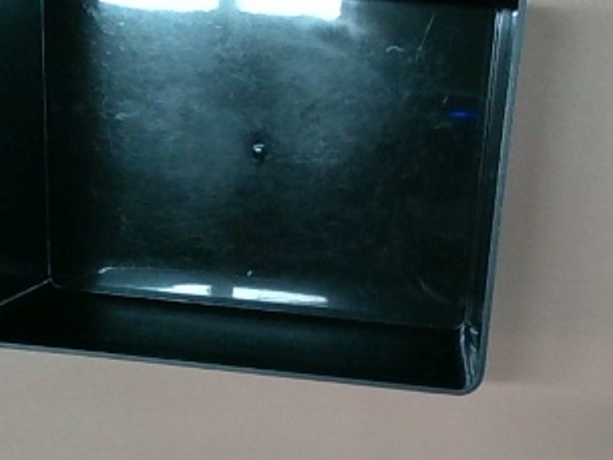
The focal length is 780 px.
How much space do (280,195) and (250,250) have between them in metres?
0.04

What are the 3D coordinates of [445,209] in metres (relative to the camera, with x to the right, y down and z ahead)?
(0.094, -0.013, 0.518)

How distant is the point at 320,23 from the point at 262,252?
0.517ft

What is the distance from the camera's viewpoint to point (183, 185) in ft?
1.82

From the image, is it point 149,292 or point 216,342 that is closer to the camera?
point 216,342

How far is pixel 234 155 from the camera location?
0.54 metres

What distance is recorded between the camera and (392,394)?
0.55 meters

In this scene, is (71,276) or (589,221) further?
(71,276)

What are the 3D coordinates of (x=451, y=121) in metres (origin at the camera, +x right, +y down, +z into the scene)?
(0.095, -0.070, 0.507)

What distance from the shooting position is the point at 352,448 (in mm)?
560

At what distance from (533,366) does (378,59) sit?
23.3 centimetres

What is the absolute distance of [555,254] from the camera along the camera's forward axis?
507mm

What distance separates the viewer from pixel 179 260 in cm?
56.4

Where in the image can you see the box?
(493,169)

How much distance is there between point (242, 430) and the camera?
22.64 inches

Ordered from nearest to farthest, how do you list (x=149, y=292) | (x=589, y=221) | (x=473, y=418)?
(x=589, y=221) < (x=473, y=418) < (x=149, y=292)

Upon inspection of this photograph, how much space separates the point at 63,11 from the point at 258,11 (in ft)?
0.43

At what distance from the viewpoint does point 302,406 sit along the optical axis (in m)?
0.56
